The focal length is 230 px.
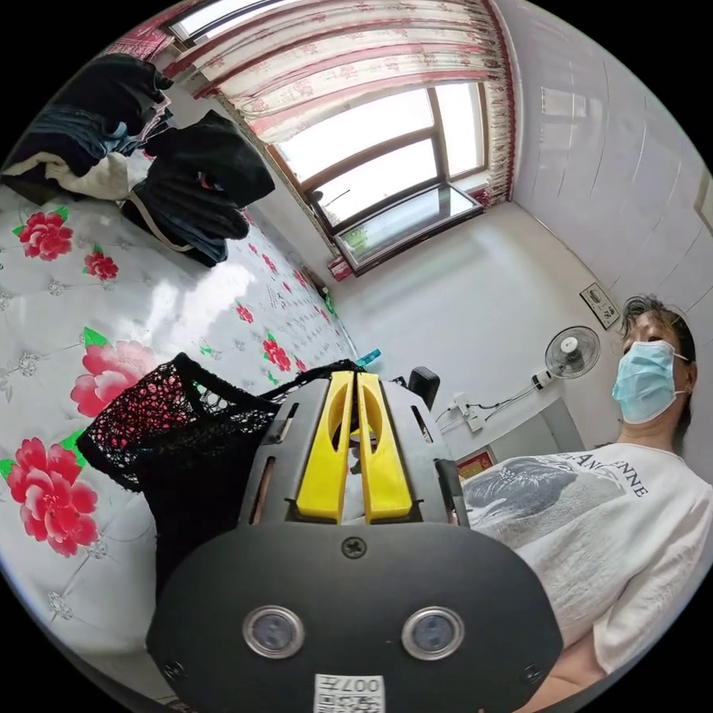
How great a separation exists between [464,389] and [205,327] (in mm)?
1709

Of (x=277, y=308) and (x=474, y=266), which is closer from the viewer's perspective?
(x=277, y=308)

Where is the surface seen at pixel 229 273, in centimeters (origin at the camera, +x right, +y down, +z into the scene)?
(-45.4, -30.3, 71.2)

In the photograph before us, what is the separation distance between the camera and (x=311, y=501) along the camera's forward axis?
5.9 centimetres

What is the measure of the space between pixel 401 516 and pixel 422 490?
1.1cm

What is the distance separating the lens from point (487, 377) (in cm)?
160.2

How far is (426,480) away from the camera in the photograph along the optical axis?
0.07 meters

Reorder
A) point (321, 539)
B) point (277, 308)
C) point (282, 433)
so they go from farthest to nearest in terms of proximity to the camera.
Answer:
point (277, 308) > point (282, 433) > point (321, 539)

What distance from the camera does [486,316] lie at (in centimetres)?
174.9

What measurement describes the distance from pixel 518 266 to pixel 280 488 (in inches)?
99.56

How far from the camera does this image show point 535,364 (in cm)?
149.5

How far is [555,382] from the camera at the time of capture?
139.5 centimetres

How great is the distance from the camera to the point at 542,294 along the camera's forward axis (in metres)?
1.63

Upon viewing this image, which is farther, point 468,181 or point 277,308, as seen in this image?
point 468,181

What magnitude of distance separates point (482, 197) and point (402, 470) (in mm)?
2969

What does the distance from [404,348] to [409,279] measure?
27.80 inches

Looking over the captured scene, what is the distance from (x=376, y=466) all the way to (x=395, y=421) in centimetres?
2.3

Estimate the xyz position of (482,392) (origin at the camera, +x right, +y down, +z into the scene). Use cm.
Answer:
(97.9, 26.5, 158.5)

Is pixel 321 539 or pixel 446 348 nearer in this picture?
pixel 321 539

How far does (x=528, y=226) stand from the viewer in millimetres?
1883

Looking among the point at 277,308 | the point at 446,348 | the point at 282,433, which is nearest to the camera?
the point at 282,433

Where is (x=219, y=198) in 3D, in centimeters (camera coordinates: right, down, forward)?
(-36.5, -42.9, 46.1)

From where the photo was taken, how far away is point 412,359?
6.085 feet
